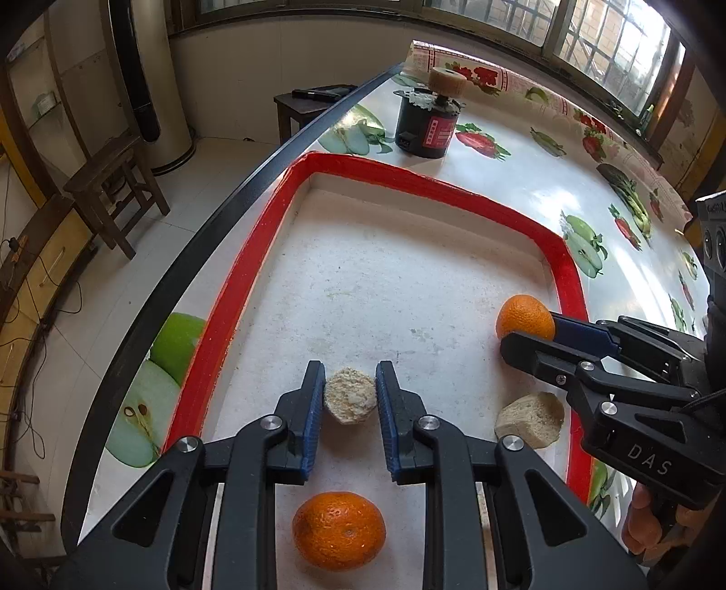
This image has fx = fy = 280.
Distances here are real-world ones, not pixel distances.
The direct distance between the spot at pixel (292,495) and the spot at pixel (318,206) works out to 17.0 cm.
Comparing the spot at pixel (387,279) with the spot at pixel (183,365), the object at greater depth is the spot at pixel (387,279).
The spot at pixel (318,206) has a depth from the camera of 18.1 cm.
